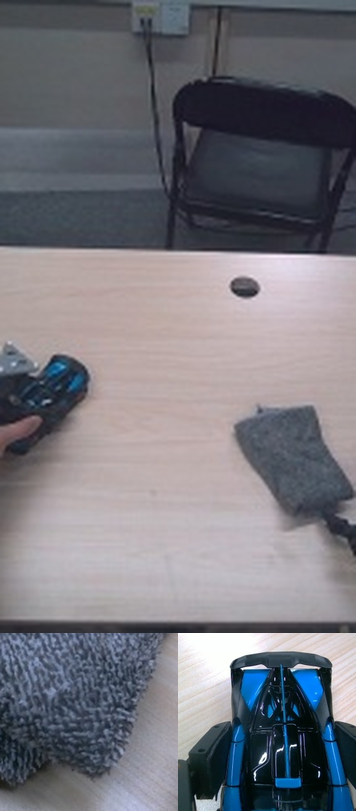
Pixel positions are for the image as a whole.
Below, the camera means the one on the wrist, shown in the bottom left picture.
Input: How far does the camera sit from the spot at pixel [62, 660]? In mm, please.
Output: 88 mm
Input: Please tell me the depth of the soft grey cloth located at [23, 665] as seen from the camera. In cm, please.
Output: 8.6 cm
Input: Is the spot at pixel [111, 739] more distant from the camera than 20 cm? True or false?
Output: false
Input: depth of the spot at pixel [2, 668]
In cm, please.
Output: 8.0 cm
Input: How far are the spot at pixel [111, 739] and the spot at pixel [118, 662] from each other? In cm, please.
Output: 2.4 cm
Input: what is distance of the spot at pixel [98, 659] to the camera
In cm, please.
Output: 8.9 cm
